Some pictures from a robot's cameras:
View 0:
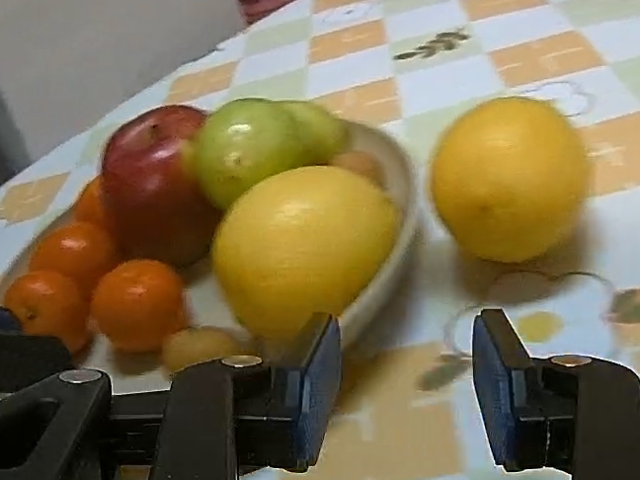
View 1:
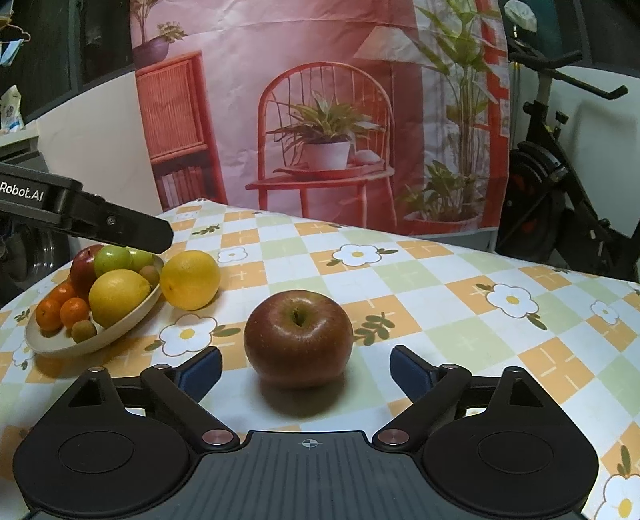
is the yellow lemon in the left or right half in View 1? left
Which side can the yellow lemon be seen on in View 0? right
